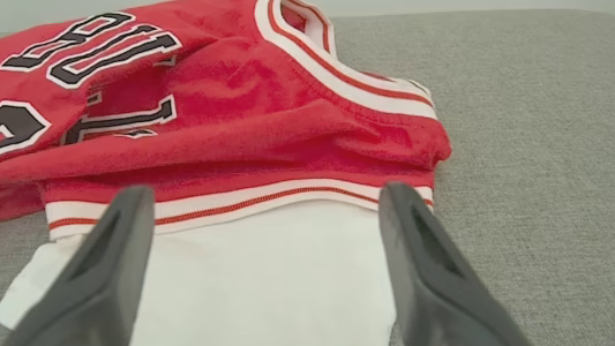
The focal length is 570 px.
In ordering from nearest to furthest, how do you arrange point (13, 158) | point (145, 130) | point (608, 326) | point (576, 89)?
point (608, 326) → point (13, 158) → point (145, 130) → point (576, 89)

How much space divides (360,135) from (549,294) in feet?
0.345

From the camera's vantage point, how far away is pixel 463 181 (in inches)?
10.82

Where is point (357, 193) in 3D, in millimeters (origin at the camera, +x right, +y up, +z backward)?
(22, -9, -252)

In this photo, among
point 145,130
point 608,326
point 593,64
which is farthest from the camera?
point 593,64

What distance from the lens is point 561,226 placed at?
25.2cm

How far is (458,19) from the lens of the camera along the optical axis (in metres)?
0.483

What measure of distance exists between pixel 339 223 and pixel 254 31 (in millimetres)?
120

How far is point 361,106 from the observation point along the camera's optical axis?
27.1 centimetres

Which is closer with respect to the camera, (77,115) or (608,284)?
(608,284)

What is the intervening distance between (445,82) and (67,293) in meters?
0.315

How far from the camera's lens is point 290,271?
8.93 inches

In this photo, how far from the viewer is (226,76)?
0.935 feet

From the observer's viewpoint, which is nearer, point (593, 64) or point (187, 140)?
point (187, 140)

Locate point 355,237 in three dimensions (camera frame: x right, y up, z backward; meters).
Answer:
(0.021, -0.027, -0.239)

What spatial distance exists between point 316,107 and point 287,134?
1.9 cm

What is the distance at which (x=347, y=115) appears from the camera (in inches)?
10.47

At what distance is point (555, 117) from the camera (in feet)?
1.075

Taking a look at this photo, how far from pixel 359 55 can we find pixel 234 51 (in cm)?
13.6

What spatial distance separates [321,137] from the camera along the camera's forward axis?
263mm

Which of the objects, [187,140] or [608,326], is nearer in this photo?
[608,326]

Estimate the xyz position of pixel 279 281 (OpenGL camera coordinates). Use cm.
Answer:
(-1.1, -4.4, -22.3)

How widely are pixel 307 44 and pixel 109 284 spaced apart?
0.222 meters
